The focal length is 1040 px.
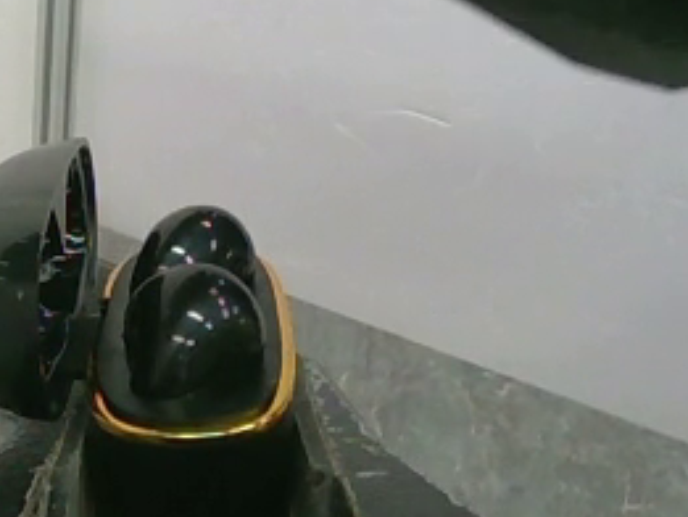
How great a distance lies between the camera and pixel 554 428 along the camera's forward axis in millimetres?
746

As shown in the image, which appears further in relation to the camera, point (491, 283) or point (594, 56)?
point (491, 283)

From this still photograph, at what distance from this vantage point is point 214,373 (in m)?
0.109

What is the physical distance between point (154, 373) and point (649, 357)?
2.421ft

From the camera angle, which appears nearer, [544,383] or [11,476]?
[11,476]

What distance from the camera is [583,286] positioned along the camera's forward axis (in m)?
0.804

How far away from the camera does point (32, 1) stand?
0.917 meters

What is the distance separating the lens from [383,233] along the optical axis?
861mm

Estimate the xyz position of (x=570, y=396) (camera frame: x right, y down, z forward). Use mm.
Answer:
(174, 108, 831)

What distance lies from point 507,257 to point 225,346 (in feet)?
2.377

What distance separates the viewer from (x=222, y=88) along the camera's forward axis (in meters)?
0.891

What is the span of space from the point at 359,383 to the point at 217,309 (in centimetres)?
65.1

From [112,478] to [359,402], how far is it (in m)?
0.631

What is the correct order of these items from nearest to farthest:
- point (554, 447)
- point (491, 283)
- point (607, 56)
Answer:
1. point (607, 56)
2. point (554, 447)
3. point (491, 283)

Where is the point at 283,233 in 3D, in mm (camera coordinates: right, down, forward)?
(-55, -22, 903)

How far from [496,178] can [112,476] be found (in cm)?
72.0

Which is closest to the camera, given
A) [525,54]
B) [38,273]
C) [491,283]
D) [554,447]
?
[38,273]

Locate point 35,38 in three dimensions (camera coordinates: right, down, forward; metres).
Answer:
(-0.288, -0.206, 0.935)

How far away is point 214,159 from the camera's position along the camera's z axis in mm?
914

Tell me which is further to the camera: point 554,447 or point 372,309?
point 372,309

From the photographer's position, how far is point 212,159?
916mm

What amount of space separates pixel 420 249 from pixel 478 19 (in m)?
0.187

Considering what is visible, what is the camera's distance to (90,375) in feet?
0.364
